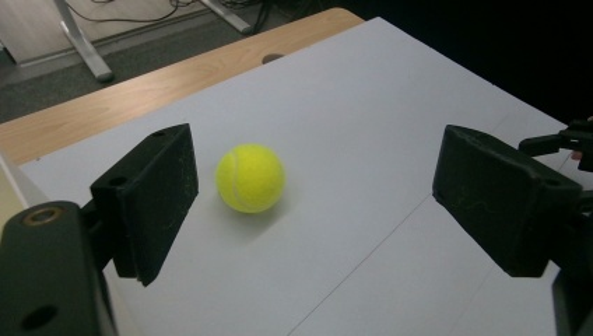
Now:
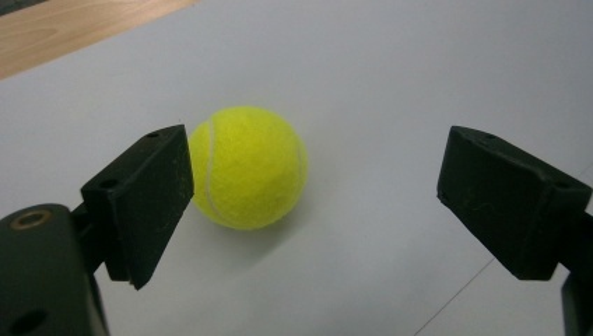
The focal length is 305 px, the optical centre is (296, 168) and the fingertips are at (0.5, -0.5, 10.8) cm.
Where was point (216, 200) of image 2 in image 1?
[238, 190]
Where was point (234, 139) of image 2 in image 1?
[247, 157]
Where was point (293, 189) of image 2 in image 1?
[278, 185]
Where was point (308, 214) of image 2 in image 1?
[287, 208]
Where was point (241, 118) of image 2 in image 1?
[249, 148]
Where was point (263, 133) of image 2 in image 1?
[262, 155]
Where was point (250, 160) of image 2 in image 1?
[256, 167]
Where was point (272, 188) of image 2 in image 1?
[268, 182]
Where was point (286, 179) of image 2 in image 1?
[275, 178]
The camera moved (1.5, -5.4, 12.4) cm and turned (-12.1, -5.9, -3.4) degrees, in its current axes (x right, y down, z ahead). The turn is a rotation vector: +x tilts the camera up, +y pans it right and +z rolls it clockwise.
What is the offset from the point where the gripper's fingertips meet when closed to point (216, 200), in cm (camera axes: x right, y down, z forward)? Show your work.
In image 1: (238, 190)
Lens distortion: small
With the camera's turn undone = (238, 190) rotated by (12.1, 5.9, 3.4) degrees = (271, 123)
Disparity in y = 123 - 200 = -77 px
Pixels from centre = 123 - 168 = -45 px
Depth = (focal length · move down - pixels from centre · move ahead) / disparity = (305 · (-5.4) - (-45) · 12.4) / (-77) = (-1647 - (-558)) / (-77) = -1089 / (-77) = 14.1 cm
Right of the camera = (x - centre x) · depth / focal length = (216 - 296) · 14.1 / 305 = -3.7 cm
Down from the camera = (y - centre y) · depth / focal length = (200 - 168) · 14.1 / 305 = 1.5 cm
Offset = (right, down, depth) - fingertips = (-3.7, 1.5, 14.1) - (0.5, -0.5, 10.8) = (-4.2, 2.0, 3.3) cm
Between the fingers? no
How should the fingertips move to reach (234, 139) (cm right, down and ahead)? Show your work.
In image 1: (247, 157)
Lens distortion: small
With the camera's turn undone = (247, 157) rotated by (12.1, 5.9, 3.4) degrees = (281, 89)
Disparity in y = 89 - 139 = -50 px
Pixels from centre = 89 - 168 = -79 px
Depth = (focal length · move down - pixels from centre · move ahead) / disparity = (305 · (-5.4) - (-79) · 12.4) / (-50) = (-1647 - (-979.6)) / (-50) = -667.4 / (-50) = 13.3 cm
Right of the camera = (x - centre x) · depth / focal length = (234 - 296) · 13.3 / 305 = -2.7 cm
Down from the camera = (y - centre y) · depth / focal length = (139 - 168) · 13.3 / 305 = -1.3 cm
Offset = (right, down, depth) - fingertips = (-2.7, -1.3, 13.3) - (0.5, -0.5, 10.8) = (-3.2, -0.8, 2.5) cm
Between the fingers? no
